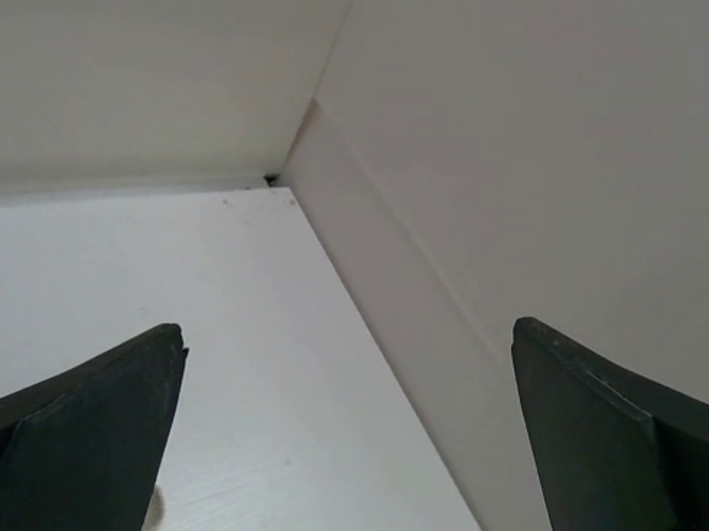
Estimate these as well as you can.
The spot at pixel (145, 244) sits 69.6 cm from the camera.
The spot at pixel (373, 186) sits 71.7 cm from the camera.
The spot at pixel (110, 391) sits 10.8 cm from the camera.
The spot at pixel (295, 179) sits 86.5 cm from the camera.
